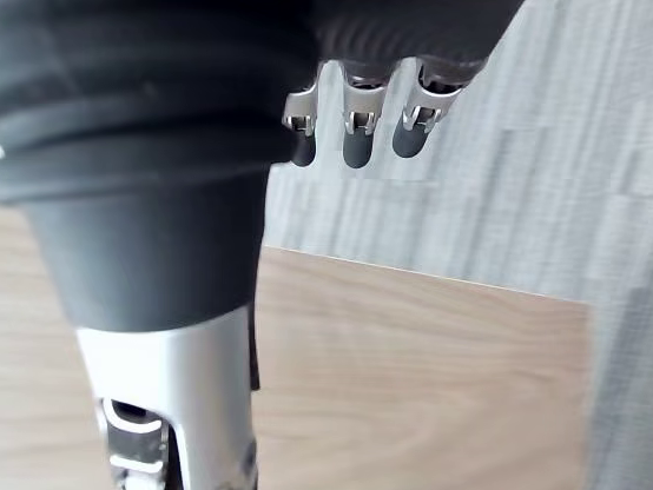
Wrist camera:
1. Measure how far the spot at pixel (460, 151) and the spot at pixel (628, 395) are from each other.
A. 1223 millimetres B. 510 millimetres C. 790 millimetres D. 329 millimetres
B.
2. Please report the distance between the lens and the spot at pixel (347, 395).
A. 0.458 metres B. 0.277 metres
B.
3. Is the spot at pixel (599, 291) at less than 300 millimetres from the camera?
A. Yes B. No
B.
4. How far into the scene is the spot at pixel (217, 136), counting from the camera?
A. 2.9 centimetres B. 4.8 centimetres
B.
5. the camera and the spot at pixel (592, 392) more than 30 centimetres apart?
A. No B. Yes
B.
